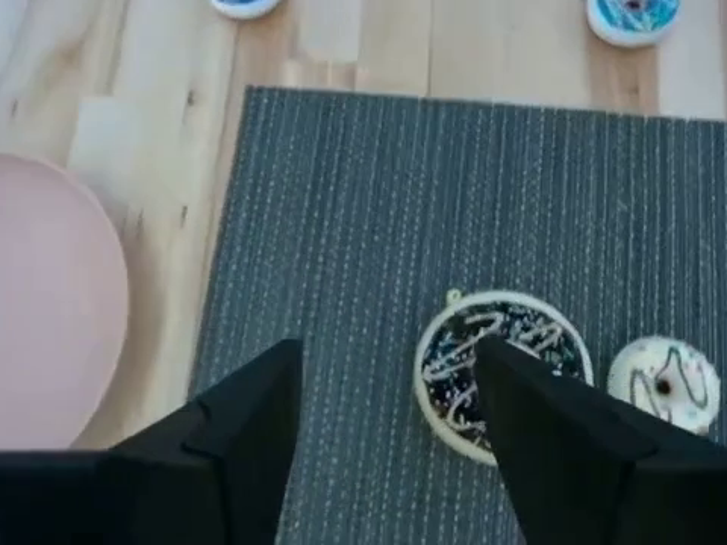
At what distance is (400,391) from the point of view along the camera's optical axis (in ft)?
0.842

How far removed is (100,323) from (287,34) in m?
0.208

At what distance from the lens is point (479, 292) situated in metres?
0.245

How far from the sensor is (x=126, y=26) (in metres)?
0.318

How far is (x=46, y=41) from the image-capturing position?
1.045ft

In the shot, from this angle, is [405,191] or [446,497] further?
[405,191]

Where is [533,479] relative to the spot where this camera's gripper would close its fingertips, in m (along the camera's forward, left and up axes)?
(-0.029, -0.021, -0.014)

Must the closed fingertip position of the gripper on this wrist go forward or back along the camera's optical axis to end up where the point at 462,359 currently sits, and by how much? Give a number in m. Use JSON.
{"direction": "forward", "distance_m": 0.120}

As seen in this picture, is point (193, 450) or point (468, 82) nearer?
point (193, 450)

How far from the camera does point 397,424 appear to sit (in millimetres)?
253

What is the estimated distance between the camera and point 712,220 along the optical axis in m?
0.268

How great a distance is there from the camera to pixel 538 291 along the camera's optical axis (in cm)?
26.5

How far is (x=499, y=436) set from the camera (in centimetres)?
9.4

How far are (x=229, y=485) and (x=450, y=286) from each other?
218mm

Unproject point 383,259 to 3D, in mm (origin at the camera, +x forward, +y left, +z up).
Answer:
(273, -11, 7)

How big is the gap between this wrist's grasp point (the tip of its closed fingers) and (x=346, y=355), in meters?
0.156

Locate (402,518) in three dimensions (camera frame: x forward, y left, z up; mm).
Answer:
(243, -19, -123)

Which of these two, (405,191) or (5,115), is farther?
(5,115)

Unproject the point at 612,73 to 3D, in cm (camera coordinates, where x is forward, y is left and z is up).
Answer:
(29.1, -14.6, 11.7)

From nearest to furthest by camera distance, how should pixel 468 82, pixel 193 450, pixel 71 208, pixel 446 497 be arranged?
1. pixel 193 450
2. pixel 446 497
3. pixel 71 208
4. pixel 468 82

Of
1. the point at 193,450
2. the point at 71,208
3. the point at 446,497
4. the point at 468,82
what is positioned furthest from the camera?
the point at 468,82

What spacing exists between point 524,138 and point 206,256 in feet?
0.638

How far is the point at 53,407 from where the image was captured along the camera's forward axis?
0.842 ft

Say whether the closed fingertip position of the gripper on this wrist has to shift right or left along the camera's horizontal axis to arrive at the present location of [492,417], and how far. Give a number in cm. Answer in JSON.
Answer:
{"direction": "right", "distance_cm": 1.8}

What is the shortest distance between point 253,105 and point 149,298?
0.132m

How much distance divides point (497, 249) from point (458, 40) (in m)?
0.133

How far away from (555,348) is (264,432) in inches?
7.32
